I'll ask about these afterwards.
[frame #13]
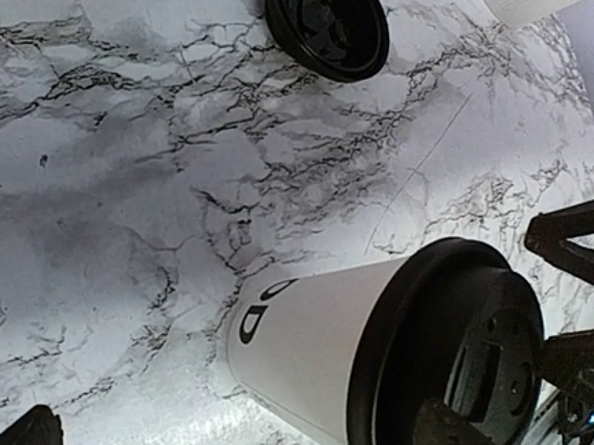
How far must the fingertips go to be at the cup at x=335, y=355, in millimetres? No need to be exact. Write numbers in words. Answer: Forty-six millimetres
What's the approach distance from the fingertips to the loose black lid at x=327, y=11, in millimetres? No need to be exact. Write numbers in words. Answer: Two hundred thirty-four millimetres
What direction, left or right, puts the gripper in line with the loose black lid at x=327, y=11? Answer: Right
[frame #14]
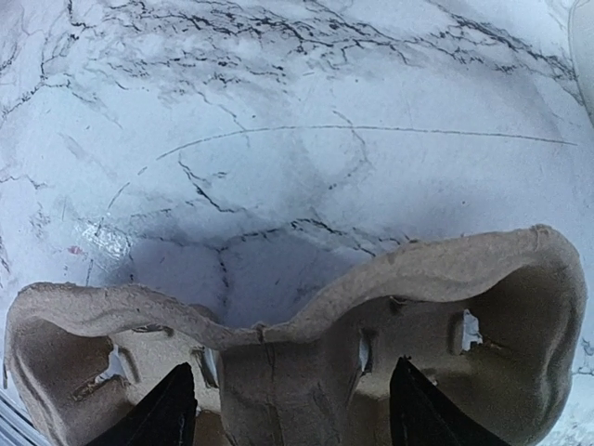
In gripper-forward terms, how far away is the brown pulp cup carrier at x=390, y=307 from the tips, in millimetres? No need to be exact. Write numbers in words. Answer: Twenty-five millimetres
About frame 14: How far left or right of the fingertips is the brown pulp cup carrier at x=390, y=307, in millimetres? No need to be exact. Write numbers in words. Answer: Right by thirty-seven millimetres
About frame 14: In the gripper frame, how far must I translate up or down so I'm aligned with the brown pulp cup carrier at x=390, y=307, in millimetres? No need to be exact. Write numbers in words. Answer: Up by nine millimetres
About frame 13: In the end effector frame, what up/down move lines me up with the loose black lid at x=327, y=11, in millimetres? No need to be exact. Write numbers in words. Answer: Up by seventy-six millimetres
